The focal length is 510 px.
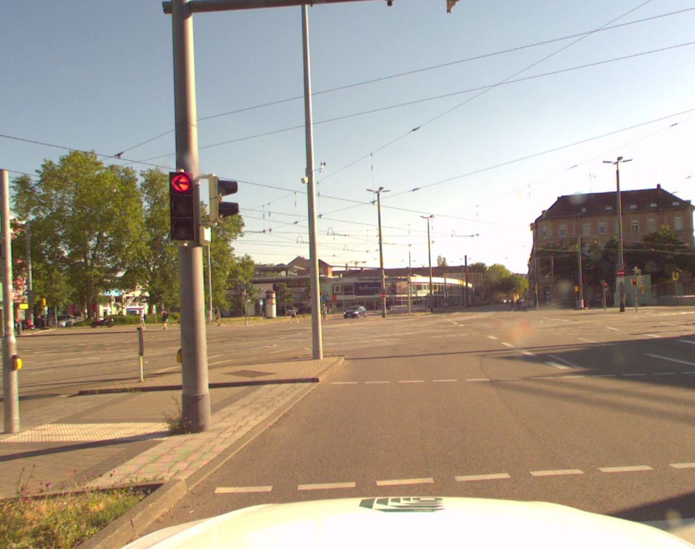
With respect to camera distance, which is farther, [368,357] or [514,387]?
[368,357]

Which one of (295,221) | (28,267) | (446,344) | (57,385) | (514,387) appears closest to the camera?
(514,387)

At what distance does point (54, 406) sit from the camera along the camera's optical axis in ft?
30.1

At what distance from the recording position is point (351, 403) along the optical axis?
7.92m

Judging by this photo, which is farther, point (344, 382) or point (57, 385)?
point (57, 385)

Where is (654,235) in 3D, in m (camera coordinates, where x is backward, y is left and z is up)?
(-74.51, -47.31, 5.93)

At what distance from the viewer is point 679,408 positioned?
22.4 feet

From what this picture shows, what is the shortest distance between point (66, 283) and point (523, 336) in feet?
187

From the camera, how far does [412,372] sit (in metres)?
11.5

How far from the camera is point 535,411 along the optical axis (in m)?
7.02

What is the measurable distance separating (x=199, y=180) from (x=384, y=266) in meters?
48.8

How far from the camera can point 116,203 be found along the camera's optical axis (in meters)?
56.3

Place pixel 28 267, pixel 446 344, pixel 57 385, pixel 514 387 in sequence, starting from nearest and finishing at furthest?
1. pixel 514 387
2. pixel 57 385
3. pixel 446 344
4. pixel 28 267

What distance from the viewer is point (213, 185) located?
21.7ft

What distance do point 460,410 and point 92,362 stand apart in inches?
551

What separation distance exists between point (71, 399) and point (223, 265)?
67221 millimetres

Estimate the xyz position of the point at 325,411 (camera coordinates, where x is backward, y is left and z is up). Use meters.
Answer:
(-7.44, 0.29, -1.99)

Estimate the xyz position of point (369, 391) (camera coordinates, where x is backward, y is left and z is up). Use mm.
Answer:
(-9138, -434, -2104)

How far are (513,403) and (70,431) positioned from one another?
6201 millimetres

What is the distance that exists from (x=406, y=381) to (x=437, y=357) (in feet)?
15.7

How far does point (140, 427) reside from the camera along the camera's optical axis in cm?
695

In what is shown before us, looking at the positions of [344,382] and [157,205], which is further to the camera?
[157,205]

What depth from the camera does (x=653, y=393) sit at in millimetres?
8116
